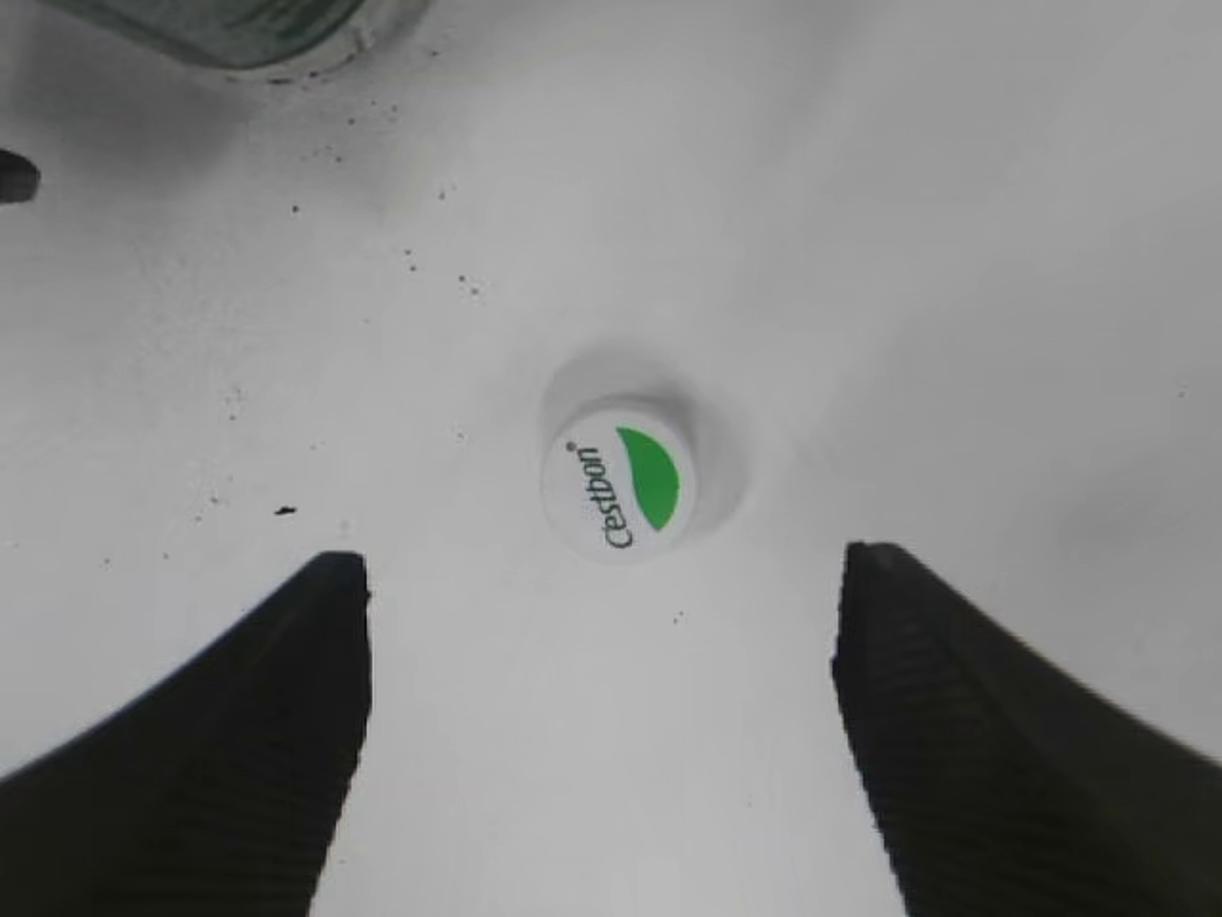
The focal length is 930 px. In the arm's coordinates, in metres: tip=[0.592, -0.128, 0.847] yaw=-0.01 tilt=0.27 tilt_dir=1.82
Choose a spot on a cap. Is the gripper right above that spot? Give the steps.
Cap: at (621, 476)
Going straight down, the gripper lands at: (622, 510)
Gap right in the picture ≈ 0.000 m
Gap up in the picture ≈ 0.007 m
Picture right, in the arm's axes = (cos(yaw), sin(yaw)) = (cos(-0.01), sin(-0.01)) = (1.000, -0.010)
Picture up, in the arm's axes = (-sin(yaw), cos(yaw)) = (0.010, 1.000)
Move = gap right * picture right + gap up * picture up = 0.000 * (1.000, -0.010) + 0.007 * (0.010, 1.000) = (0.000, 0.007) m
Goal = tip + move = (0.592, -0.128) + (0.000, 0.007) = (0.592, -0.121) m
Distance to move = sqrt(0.000^2 + 0.007^2) = 0.007 m
Lined up (within 0.02 m)? 0.007 < 0.02, so yes
